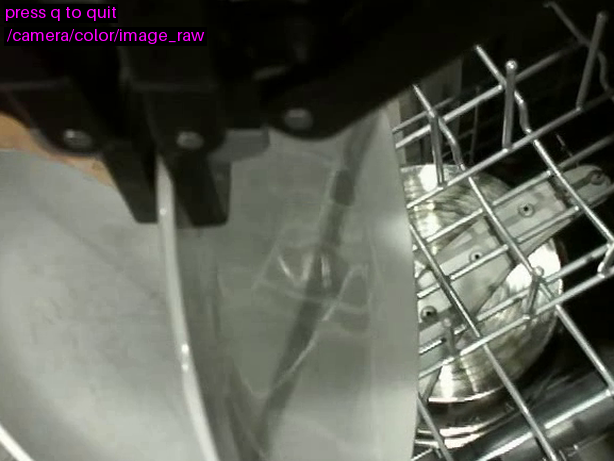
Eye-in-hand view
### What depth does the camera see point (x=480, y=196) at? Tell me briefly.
Relative to the camera, point (x=480, y=196) sits at a depth of 41.2 centimeters.

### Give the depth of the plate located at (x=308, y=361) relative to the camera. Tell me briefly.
Along the camera's viewing axis, the plate located at (x=308, y=361) is 23.4 centimeters out.

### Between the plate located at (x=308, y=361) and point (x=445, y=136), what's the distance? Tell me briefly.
Measured point to point, the plate located at (x=308, y=361) and point (x=445, y=136) are 22.9 centimeters apart.

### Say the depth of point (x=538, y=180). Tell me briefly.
The distance between the lens and point (x=538, y=180) is 41.4 centimeters.

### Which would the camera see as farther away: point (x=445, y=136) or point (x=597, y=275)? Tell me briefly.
Of the two, point (x=445, y=136) and point (x=597, y=275), the farther is point (x=445, y=136).

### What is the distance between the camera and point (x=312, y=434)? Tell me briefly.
From where the picture was taken, point (x=312, y=434) is about 22.7 centimeters away.

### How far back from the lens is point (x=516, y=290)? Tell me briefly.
The estimated depth of point (x=516, y=290) from the camera is 41.4 centimeters.

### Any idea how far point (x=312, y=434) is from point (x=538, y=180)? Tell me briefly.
The actual distance between point (x=312, y=434) and point (x=538, y=180) is close to 23.9 centimeters.

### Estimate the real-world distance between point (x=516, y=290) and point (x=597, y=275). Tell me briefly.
The actual distance between point (x=516, y=290) and point (x=597, y=275) is close to 5.3 centimeters.

